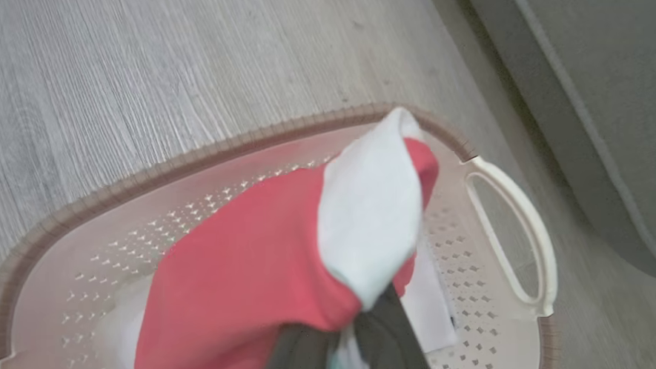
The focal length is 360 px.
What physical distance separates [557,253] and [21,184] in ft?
1.811

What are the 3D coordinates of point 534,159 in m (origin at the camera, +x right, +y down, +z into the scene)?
(0.256, -0.032, 0.433)

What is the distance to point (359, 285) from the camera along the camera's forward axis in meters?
0.074

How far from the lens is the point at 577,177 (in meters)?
0.353

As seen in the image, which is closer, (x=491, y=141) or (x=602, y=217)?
(x=602, y=217)

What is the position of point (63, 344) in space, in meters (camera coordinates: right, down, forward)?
(-0.148, 0.090, 0.205)

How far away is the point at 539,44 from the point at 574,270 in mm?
269

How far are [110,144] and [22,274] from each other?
189 mm

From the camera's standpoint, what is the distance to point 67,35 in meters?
0.359

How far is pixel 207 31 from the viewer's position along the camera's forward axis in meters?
0.389

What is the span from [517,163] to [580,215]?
104mm

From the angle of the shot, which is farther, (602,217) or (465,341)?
(602,217)

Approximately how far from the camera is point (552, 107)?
342 mm

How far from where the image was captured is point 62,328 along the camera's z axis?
0.206 meters

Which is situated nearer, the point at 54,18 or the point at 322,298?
the point at 322,298

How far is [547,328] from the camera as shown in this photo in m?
0.215

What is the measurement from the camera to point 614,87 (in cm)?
27.6
